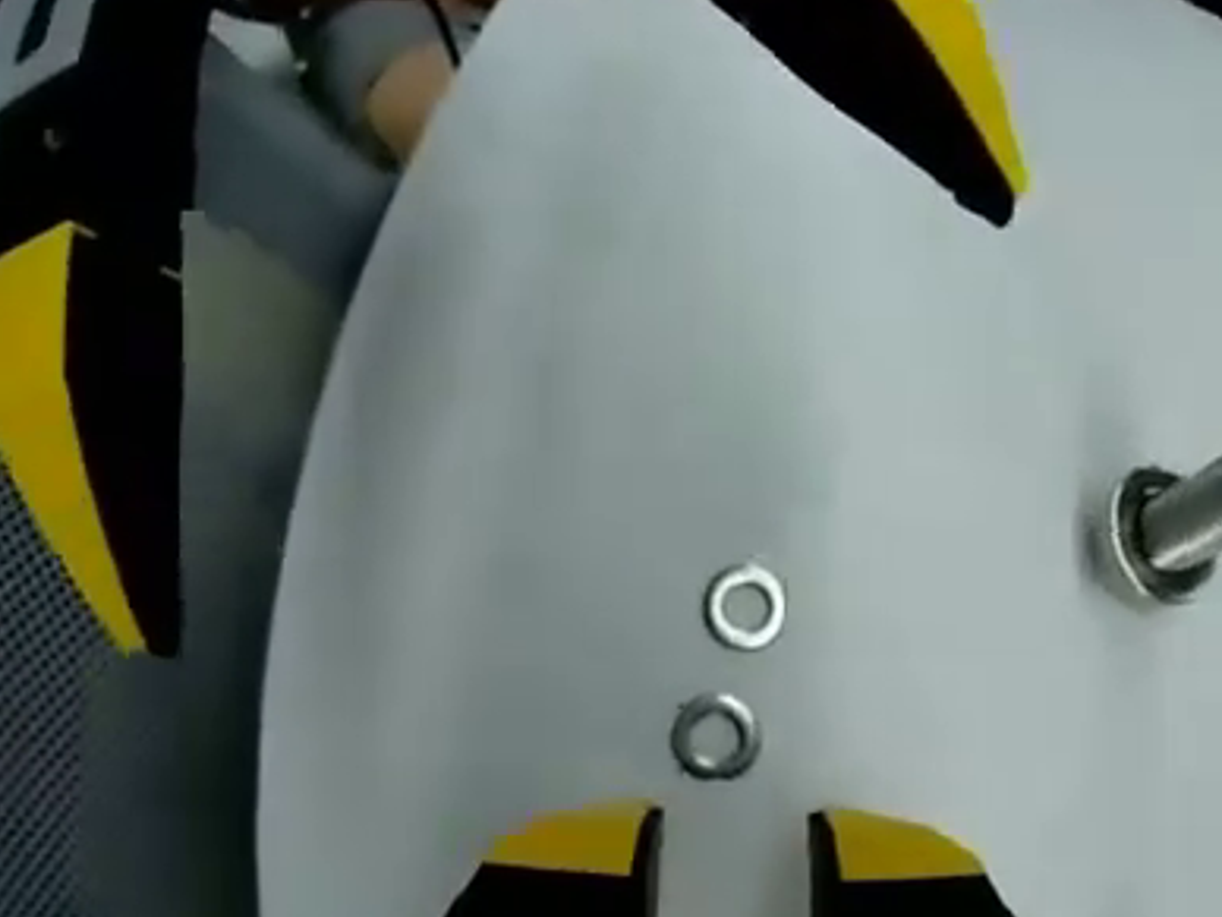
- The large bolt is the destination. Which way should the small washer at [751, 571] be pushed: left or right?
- Right
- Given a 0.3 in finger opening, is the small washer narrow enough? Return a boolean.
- False
